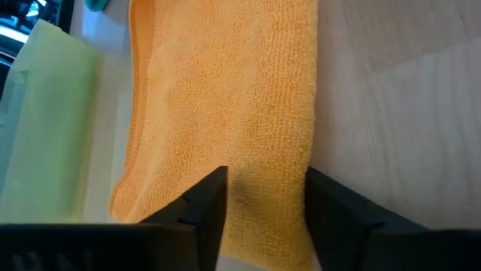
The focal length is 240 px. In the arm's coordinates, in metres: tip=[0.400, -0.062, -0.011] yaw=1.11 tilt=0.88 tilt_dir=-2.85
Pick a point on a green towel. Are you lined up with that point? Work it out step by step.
Green towel: at (47, 108)
Where the gripper would land if lowered vertically: (265, 180)
Gap right in the image ≈ -0.264 m
Gap up in the image ≈ 0.090 m
Image right, in the arm's axes = (cos(yaw), sin(yaw)) = (cos(1.11), sin(1.11)) = (0.445, 0.896)
Image up, in the arm's axes = (-sin(yaw), cos(yaw)) = (-0.896, 0.445)
Move = gap right * image right + gap up * image up = -0.264 * (0.445, 0.896) + 0.090 * (-0.896, 0.445) = (-0.198, -0.196) m
Goal = tip + move = (0.400, -0.062) + (-0.198, -0.196) = (0.202, -0.258) m
Length of the move = sqrt((-0.198)^2 + (-0.196)^2) = 0.279 m
Lined up (within 0.02 m)? 0.279 >= 0.02, so no
